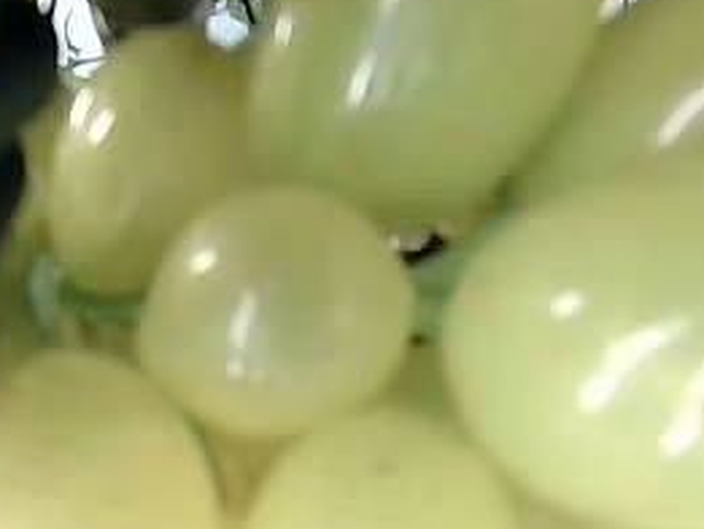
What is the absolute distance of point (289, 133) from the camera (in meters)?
0.08

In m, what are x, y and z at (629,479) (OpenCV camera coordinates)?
(0.022, 0.018, 0.072)

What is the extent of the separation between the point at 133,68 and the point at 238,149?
0.01m

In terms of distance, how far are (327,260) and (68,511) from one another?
32mm

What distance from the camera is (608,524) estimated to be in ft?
0.25

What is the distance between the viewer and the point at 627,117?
0.08 metres

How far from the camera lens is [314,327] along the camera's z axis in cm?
7.6

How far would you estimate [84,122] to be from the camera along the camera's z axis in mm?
94

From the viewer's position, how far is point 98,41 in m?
0.11

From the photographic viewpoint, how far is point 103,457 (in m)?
0.07

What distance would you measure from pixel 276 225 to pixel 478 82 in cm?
2.0

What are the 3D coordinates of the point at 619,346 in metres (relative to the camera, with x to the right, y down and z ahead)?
(0.021, 0.007, 0.073)

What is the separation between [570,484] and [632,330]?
14 millimetres

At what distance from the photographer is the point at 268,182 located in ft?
0.28

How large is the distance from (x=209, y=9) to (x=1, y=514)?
0.06m

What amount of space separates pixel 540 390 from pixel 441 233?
19 millimetres

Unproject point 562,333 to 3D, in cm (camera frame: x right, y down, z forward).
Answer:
(1.7, 0.6, 7.5)

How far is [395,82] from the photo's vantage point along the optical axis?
0.250 feet
